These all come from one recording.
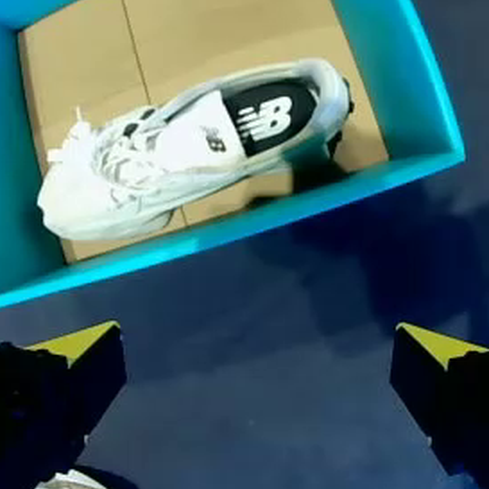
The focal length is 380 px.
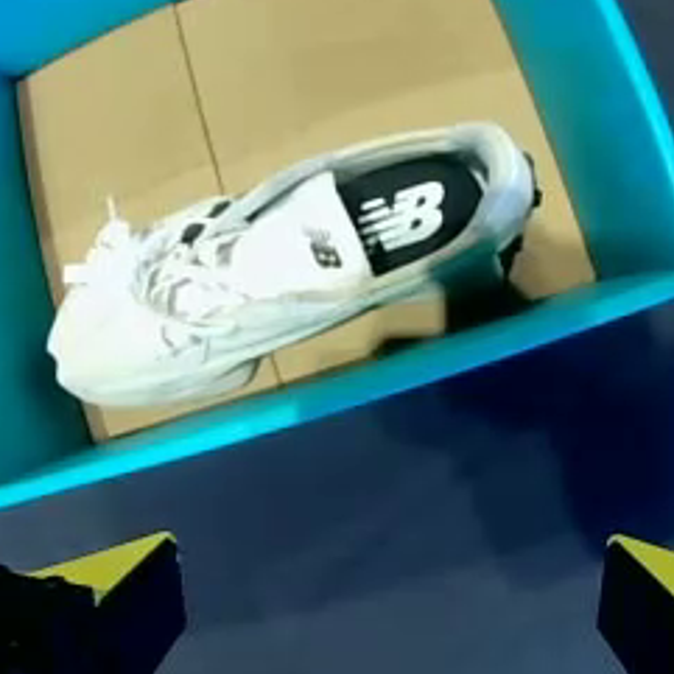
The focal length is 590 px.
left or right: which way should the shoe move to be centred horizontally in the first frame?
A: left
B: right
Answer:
B: right
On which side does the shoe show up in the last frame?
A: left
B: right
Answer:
A: left
